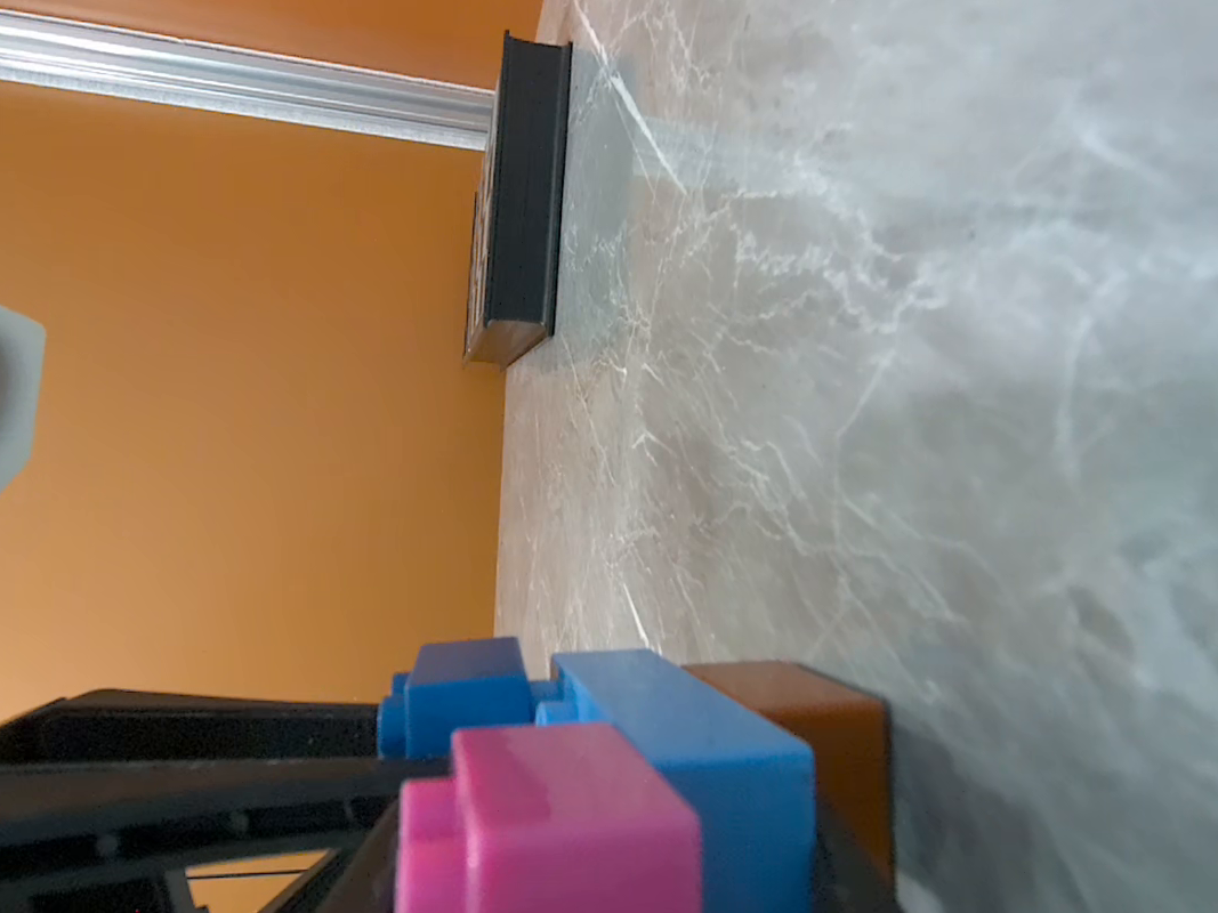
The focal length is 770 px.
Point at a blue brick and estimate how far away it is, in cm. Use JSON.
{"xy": [465, 686], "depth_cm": 12.9}
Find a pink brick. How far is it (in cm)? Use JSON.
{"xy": [548, 905], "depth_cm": 6.2}
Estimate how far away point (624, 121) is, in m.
0.294
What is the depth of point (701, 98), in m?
0.204
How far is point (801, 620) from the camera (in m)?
0.131
